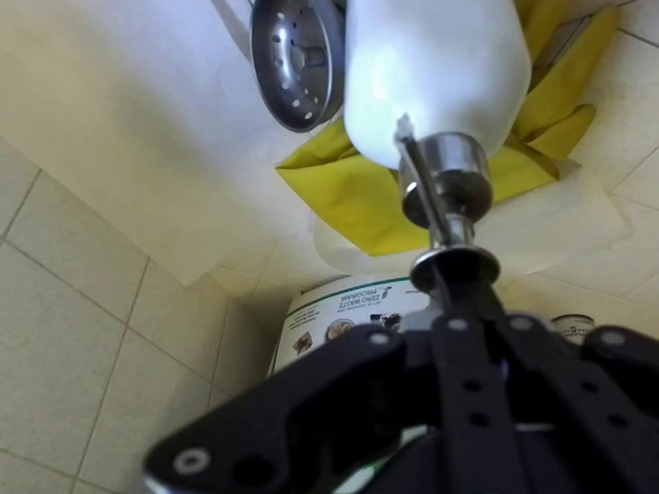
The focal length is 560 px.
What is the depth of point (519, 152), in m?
0.34
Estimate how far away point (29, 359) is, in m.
0.34
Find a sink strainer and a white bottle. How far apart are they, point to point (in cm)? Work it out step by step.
Sink strainer: at (297, 18), depth ≈ 31.3 cm
White bottle: at (438, 64), depth ≈ 18.9 cm
Difference across the image ≈ 8.9 cm
Depth difference = 31.3 - 18.9 = 12.4 cm
Straight-line distance = √(difference across the image² + depth difference²) = √(8.9² + 12.4²) = 15.3 cm
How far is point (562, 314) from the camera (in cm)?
56.3
